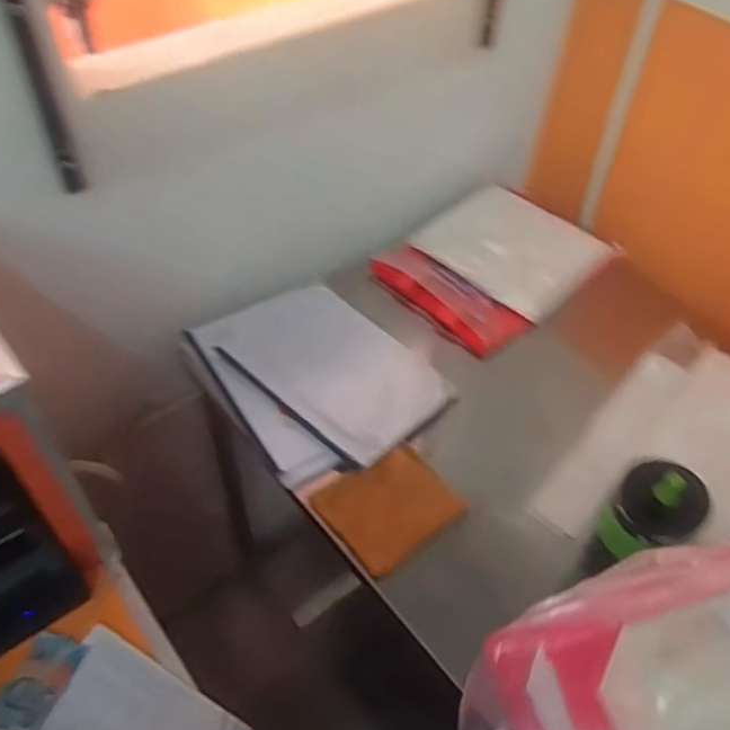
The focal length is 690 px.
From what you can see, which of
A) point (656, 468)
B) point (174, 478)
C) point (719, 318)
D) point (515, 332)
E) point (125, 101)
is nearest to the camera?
point (656, 468)

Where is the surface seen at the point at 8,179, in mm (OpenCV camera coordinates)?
(-387, -198, 776)

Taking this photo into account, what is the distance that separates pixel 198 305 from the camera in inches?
42.35

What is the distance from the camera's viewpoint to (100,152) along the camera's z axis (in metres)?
0.842

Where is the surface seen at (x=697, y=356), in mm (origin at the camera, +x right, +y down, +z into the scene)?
(481, -9, 1004)

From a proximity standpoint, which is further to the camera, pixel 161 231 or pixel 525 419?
pixel 525 419

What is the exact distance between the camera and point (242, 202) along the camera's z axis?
1.047 metres

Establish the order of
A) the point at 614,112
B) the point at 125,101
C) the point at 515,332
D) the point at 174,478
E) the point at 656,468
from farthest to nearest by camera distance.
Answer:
the point at 174,478
the point at 614,112
the point at 515,332
the point at 125,101
the point at 656,468

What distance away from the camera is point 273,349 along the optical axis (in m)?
1.027

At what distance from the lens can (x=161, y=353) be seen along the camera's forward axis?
106.8 cm

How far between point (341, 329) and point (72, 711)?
620 millimetres

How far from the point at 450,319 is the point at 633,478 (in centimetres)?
48.2

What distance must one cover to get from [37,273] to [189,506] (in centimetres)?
73.9

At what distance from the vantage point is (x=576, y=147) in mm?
1274

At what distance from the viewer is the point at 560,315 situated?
1.084 m

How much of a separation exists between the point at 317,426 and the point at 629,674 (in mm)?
678

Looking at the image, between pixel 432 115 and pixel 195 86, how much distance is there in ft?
1.327

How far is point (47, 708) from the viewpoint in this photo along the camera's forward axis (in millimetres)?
675

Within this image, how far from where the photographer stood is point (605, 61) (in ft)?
3.849

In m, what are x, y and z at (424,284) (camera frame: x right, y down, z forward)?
(0.091, -0.120, 1.082)

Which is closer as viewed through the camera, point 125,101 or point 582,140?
point 125,101

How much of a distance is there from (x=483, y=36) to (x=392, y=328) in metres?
0.458

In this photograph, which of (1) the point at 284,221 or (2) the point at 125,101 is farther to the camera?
(1) the point at 284,221
